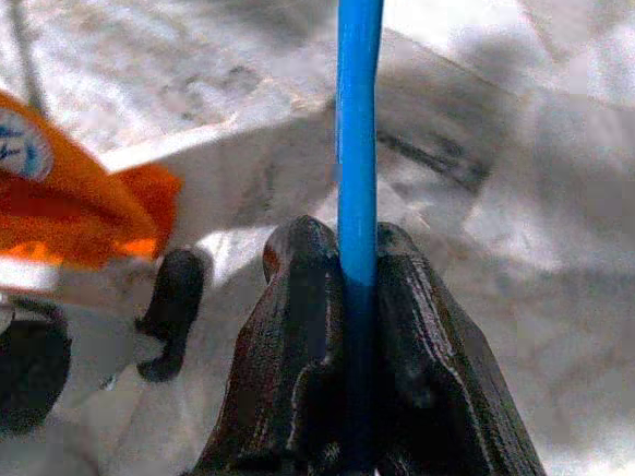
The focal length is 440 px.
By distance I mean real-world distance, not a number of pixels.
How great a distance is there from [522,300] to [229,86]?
0.54 metres

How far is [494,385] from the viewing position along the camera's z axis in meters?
0.06

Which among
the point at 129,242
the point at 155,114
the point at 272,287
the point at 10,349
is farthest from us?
the point at 155,114

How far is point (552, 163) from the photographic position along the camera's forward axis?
648 mm

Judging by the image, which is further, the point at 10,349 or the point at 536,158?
the point at 536,158

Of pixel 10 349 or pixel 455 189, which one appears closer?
pixel 10 349

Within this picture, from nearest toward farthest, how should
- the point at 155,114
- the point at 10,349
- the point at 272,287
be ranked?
the point at 272,287 < the point at 10,349 < the point at 155,114

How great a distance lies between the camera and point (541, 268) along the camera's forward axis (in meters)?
0.64

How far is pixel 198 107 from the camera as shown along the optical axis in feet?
2.22

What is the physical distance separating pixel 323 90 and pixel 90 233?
1.282 feet

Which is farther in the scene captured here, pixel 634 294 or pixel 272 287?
pixel 634 294

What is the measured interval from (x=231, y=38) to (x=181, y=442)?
23.95 inches

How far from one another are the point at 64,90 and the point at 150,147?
181mm

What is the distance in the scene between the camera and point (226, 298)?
645 mm

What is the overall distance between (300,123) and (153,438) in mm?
507

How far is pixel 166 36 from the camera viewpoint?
0.69m

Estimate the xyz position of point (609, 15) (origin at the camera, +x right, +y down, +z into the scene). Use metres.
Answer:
(0.432, -0.329, 0.659)

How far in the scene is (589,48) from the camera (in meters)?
0.66

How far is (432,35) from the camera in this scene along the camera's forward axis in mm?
669

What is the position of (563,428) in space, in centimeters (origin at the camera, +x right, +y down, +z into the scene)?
(33.4, 25.9, 61.4)

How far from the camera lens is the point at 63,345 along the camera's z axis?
1.075ft

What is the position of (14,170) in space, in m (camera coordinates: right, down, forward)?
(-0.235, -0.052, 0.336)

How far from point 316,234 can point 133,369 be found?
0.66 metres
